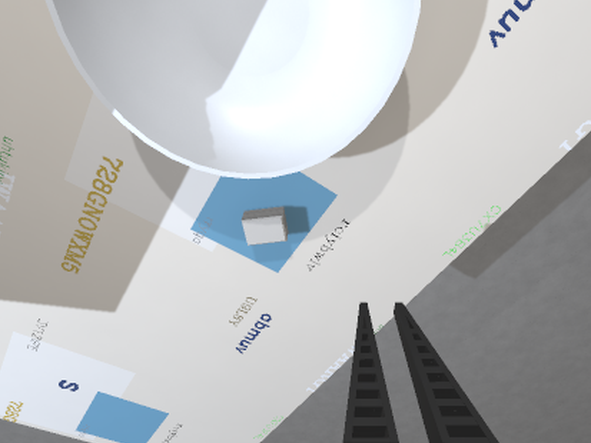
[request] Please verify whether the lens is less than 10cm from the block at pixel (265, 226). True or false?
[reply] False.
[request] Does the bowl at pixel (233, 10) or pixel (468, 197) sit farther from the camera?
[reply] Pixel (468, 197).
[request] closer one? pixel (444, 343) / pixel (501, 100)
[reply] Pixel (501, 100).
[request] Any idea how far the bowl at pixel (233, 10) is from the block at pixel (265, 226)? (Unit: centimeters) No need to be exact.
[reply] 12cm.
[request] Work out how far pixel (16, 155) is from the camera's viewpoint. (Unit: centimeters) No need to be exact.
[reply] 22cm.
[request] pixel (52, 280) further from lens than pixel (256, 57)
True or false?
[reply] True.
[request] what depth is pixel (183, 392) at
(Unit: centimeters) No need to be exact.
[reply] 34cm.
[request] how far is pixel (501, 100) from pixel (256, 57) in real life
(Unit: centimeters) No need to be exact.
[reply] 15cm.
